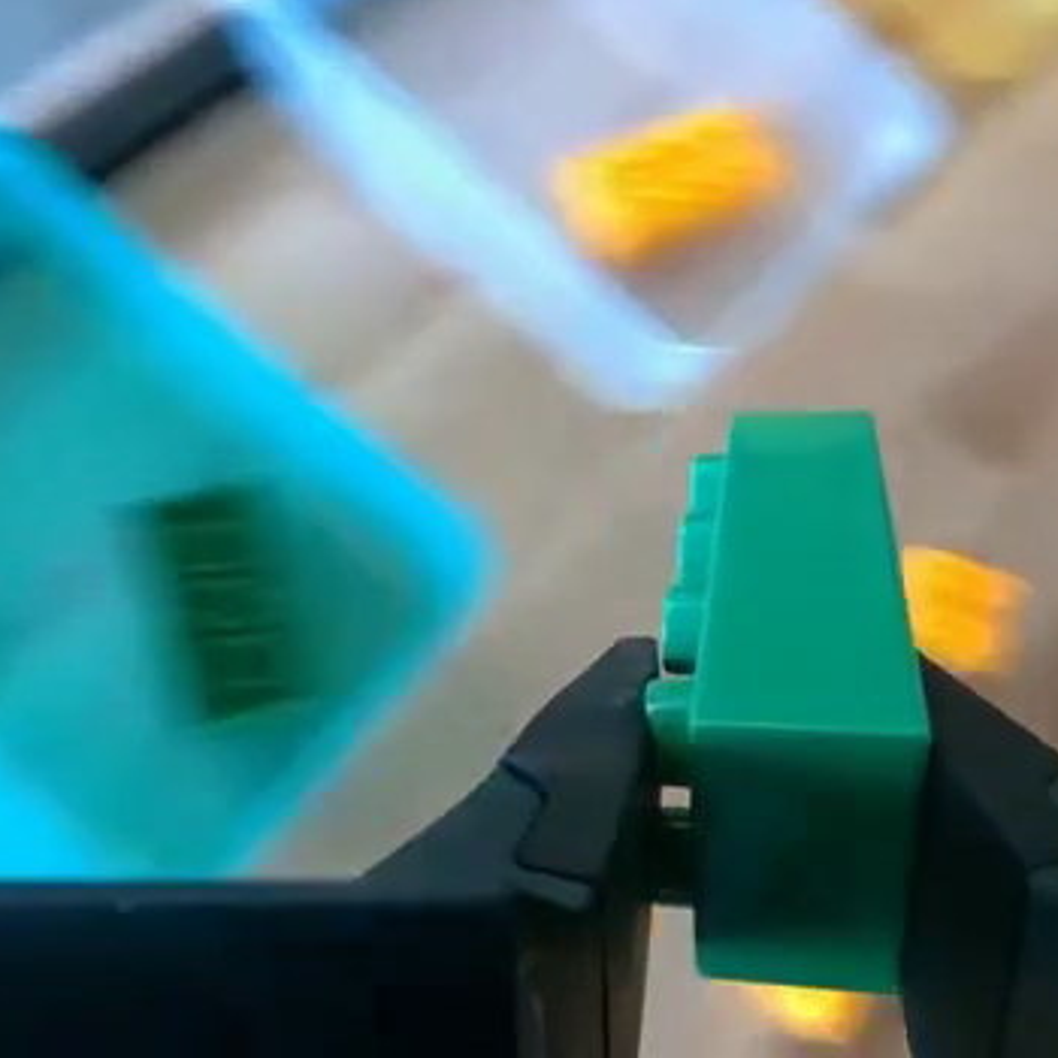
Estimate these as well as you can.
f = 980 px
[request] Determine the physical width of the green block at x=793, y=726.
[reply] About 2cm.
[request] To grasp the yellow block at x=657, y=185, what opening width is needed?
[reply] About 4cm.
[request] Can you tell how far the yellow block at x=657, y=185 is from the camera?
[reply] About 32cm.
